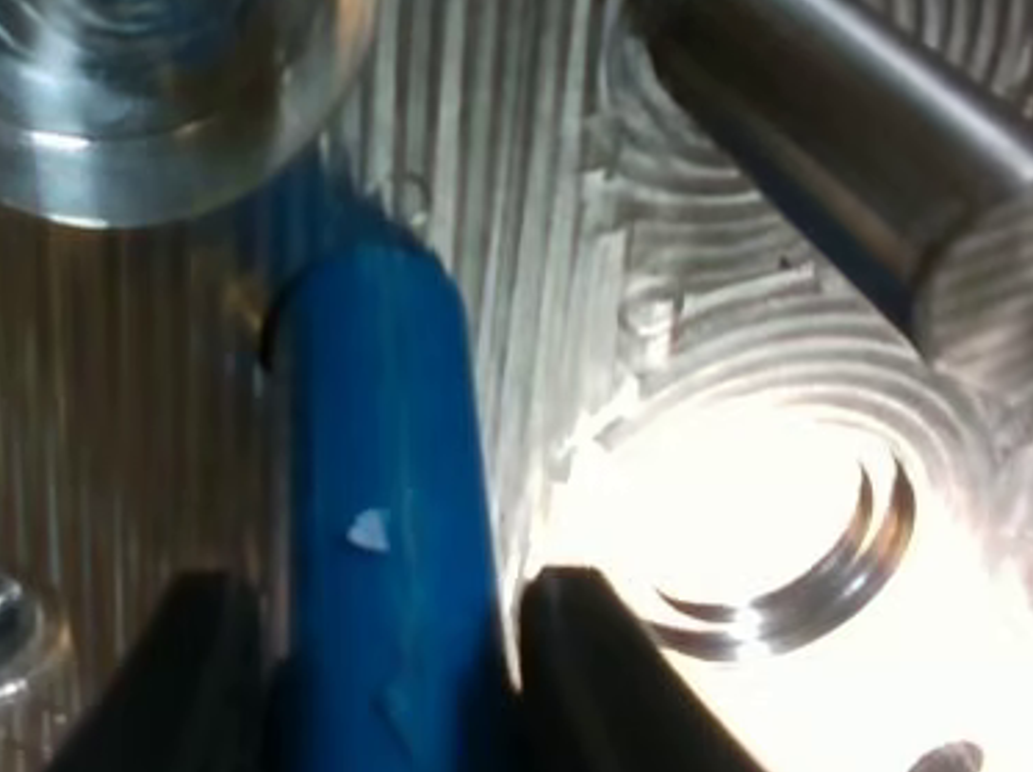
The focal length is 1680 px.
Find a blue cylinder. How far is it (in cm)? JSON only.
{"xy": [400, 748], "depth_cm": 9.9}
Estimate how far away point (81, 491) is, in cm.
15.7
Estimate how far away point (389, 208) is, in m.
0.149
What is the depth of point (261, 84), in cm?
14.3
